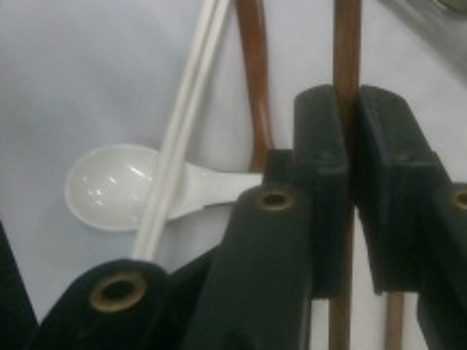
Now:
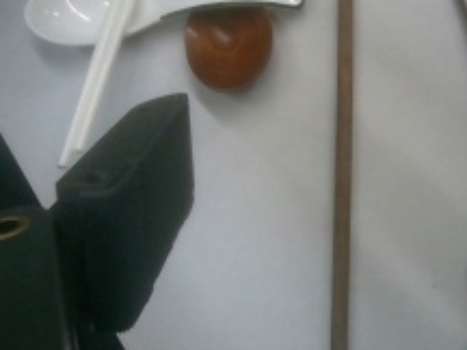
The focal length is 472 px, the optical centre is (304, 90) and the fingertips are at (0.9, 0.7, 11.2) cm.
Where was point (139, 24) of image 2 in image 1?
[181, 210]
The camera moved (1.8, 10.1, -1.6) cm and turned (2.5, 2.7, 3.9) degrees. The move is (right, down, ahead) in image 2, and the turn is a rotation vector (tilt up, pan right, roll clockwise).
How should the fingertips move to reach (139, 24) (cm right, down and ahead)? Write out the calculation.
Match in image 1: (181, 210)
Lens distortion: small
Without the rotation = (181, 210) rotated by (-2.5, -2.7, -3.9) degrees = (165, 243)
Disparity in y = 243 - 24 = 219 px
Pixels from centre = 243 - 90 = 153 px
Depth = (focal length · move down - pixels from centre · move ahead) / disparity = (472 · 10.1 - 153 · (-1.6)) / 219 = (4767.2 - (-244.8)) / 219 = 5012 / 219 = 22.9 cm
Right of the camera = (x - centre x) · depth / focal length = (139 - 304) · 22.9 / 472 = -8.0 cm
Down from the camera = (y - centre y) · depth / focal length = (24 - 90) · 22.9 / 472 = -3.2 cm
Offset = (right, down, depth) - fingertips = (-8.0, -3.2, 22.9) - (0.9, 0.7, 11.2) = (-8.9, -3.9, 11.7) cm
Is that point where the fingertips would close? no
